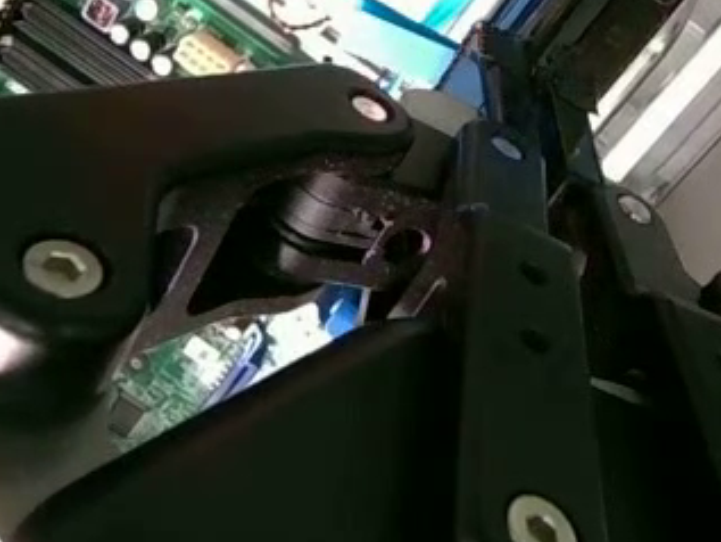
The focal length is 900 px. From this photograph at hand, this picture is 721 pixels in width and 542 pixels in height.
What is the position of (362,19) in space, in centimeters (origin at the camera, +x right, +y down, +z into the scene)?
(0.0, -4.4, 15.5)

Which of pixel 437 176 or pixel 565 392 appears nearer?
pixel 565 392

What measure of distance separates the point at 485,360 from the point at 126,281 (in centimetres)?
3.0

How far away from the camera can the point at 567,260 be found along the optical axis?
0.311 ft

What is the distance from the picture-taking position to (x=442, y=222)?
108mm

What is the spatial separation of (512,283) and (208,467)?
35mm

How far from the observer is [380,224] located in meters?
0.113

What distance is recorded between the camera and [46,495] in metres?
0.071

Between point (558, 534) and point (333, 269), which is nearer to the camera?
point (558, 534)

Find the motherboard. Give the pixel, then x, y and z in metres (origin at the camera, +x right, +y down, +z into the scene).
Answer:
[87,21], at (-0.098, -0.090, 0.330)

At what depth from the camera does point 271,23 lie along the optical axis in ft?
1.069

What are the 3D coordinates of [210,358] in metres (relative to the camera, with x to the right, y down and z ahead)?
(-0.062, 0.036, 0.399)

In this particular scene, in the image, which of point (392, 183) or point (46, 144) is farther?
point (392, 183)

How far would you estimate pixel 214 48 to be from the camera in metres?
0.320

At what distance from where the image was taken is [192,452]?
0.071 metres

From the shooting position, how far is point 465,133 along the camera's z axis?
12.3cm

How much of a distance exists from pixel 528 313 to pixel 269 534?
0.106ft
